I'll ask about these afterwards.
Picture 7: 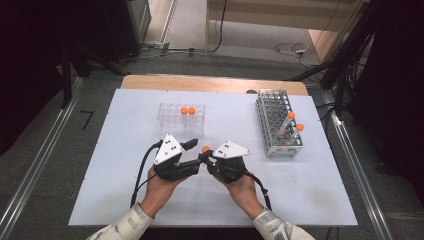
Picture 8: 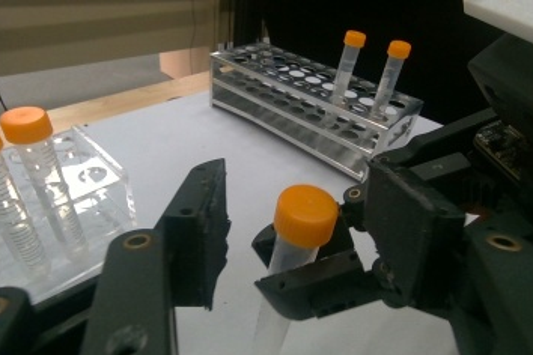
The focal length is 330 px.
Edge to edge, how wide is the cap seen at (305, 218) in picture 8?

2.0 centimeters

